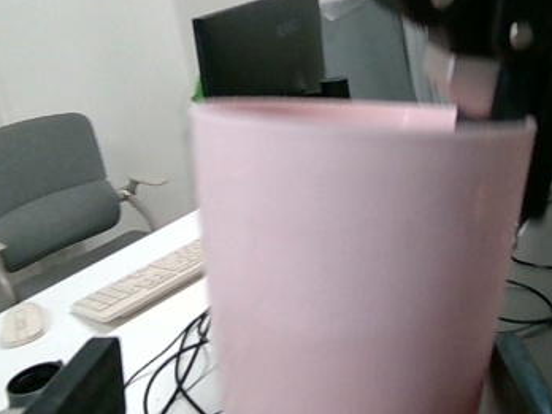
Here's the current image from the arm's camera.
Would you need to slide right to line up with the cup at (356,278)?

Yes

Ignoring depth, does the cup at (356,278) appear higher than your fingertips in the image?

Yes

